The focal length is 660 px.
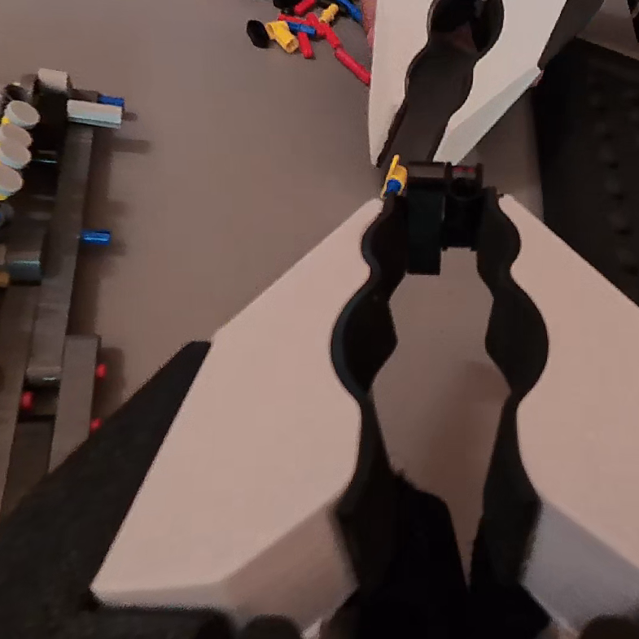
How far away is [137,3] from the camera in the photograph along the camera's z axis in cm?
30.0

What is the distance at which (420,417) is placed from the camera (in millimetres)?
211

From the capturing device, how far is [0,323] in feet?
0.637

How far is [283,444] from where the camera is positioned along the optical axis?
8.3 centimetres

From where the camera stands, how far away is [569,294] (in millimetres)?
100

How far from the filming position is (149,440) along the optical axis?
0.086 metres
